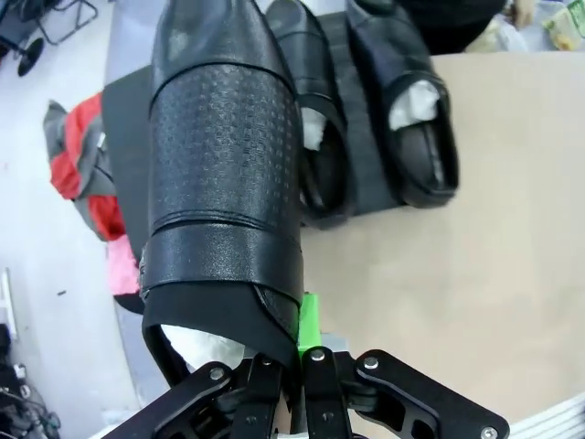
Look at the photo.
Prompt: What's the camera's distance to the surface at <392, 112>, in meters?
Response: 0.314 m

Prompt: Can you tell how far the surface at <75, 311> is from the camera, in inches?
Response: 62.0 in

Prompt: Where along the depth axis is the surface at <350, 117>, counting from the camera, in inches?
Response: 14.8 in

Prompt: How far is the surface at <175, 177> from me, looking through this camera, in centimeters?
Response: 11.8 cm

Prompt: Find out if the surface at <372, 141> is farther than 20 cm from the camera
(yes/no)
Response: Yes

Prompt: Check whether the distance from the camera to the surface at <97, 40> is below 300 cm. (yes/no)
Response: Yes

